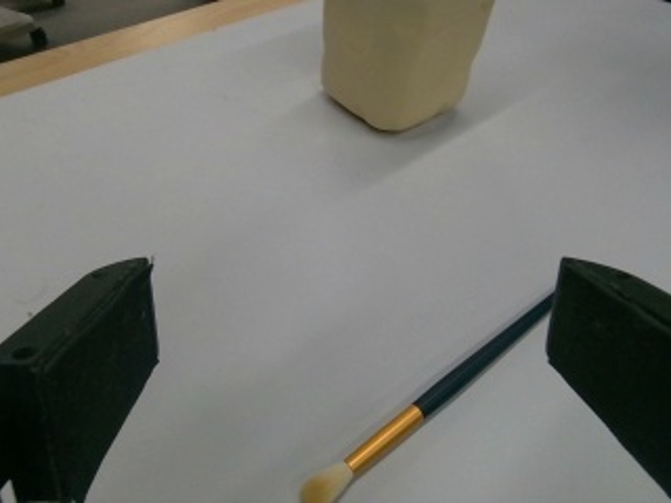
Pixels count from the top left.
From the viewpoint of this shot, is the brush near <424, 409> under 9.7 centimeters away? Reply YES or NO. NO
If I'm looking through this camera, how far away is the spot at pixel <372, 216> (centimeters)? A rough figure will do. about 26 centimeters
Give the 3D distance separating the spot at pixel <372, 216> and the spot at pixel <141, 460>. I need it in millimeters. about 162 millimeters
